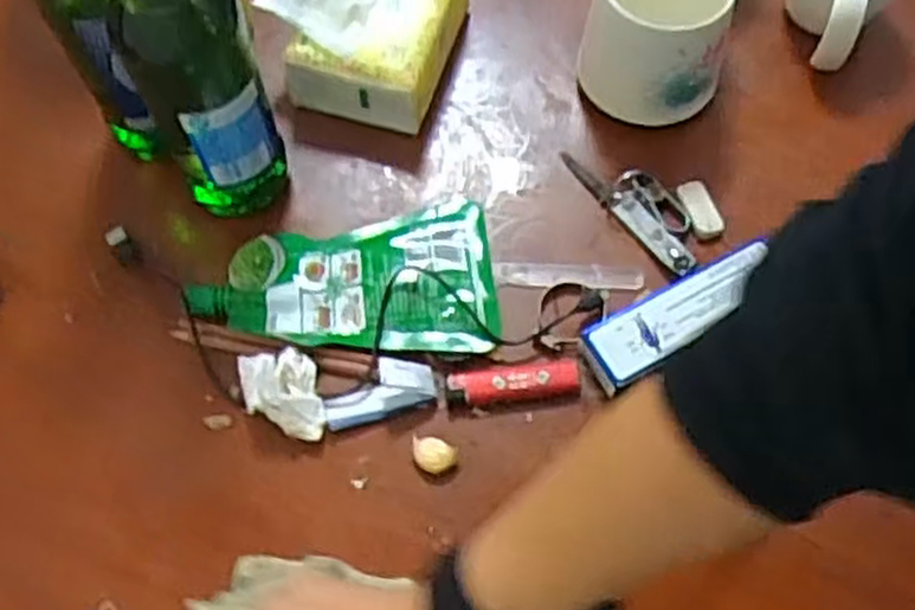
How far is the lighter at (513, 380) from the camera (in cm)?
56.2
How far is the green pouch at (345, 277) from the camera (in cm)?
58.5
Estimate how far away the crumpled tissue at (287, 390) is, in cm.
54.1
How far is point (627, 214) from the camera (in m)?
0.607
